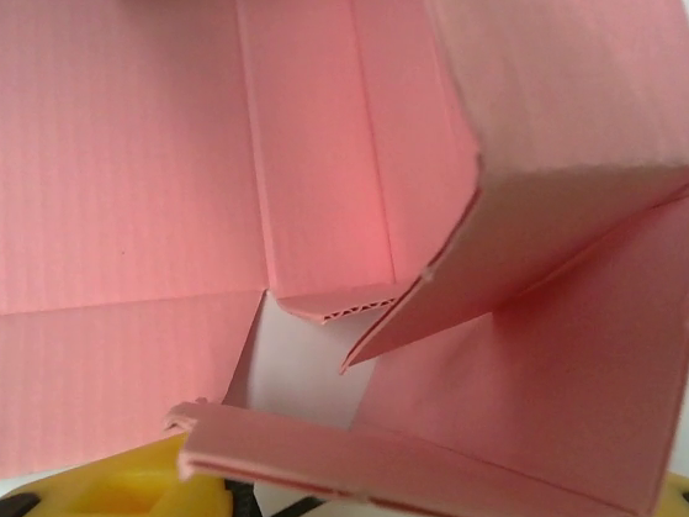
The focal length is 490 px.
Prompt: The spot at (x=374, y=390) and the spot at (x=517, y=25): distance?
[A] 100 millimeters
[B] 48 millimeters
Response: [A]

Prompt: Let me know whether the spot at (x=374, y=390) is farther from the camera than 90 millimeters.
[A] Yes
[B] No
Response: [A]

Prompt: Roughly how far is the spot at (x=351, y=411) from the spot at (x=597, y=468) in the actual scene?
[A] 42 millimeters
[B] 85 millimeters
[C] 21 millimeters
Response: [B]

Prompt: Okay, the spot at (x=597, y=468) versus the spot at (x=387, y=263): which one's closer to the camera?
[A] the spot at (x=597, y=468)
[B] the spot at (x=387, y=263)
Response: [A]

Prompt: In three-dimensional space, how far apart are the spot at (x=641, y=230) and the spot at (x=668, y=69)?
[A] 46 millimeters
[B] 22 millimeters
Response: [B]

